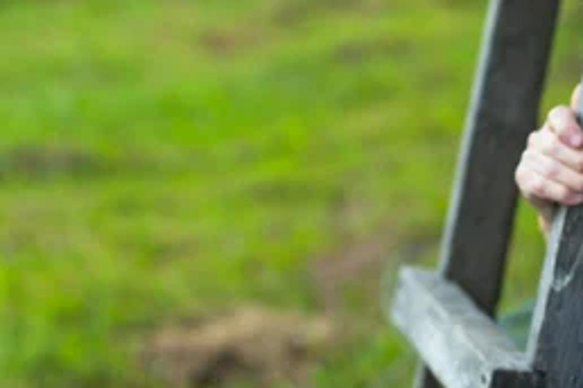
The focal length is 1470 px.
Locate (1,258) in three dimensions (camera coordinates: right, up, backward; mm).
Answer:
(-1282, -283, -6730)

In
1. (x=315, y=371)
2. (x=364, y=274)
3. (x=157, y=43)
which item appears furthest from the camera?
(x=157, y=43)

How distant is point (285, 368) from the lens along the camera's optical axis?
5.56 metres

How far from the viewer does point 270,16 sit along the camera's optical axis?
486 inches

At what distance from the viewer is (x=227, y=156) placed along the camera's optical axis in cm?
848

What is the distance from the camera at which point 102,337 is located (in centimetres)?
580

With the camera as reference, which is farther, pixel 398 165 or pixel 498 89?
pixel 398 165

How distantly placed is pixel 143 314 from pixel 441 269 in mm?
3175

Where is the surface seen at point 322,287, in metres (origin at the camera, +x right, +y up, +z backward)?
(0.13, -0.40, -6.37)

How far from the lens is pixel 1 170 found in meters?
8.18

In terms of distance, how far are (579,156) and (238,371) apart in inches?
136

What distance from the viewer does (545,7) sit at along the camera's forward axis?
9.34 ft

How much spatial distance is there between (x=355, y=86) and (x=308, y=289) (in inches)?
145

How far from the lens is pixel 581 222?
2285mm

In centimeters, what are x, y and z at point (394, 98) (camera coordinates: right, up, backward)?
(67, 62, -957)

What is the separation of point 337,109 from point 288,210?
2.09 metres

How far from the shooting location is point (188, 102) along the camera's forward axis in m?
9.55

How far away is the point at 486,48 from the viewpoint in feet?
9.55

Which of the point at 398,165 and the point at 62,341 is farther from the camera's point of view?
the point at 398,165

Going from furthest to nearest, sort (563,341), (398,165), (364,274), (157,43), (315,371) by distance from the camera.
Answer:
(157,43), (398,165), (364,274), (315,371), (563,341)

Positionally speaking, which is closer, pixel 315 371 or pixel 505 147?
pixel 505 147

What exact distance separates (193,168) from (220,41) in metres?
3.44

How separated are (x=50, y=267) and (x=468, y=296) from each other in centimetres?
387
